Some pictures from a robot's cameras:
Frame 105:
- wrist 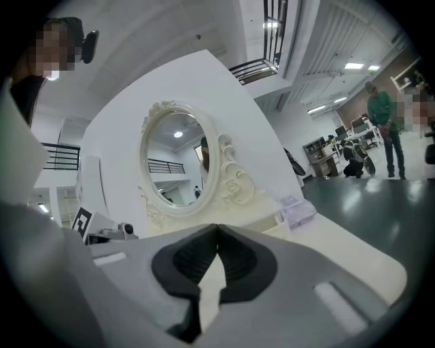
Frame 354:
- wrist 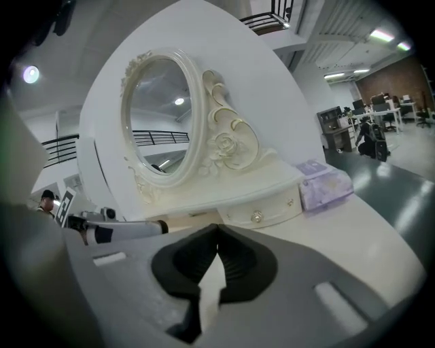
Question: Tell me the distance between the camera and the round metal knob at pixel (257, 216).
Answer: 7.3 inches

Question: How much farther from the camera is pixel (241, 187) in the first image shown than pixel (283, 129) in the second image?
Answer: 6.3 inches

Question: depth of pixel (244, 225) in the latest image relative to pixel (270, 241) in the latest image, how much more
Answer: 5.4 inches

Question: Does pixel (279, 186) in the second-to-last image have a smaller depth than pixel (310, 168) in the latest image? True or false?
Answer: False

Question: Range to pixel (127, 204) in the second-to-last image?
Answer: 23.8 inches

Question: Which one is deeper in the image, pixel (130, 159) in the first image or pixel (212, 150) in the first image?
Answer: Pixel (130, 159) in the first image

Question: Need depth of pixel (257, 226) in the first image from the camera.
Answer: 11.1 inches

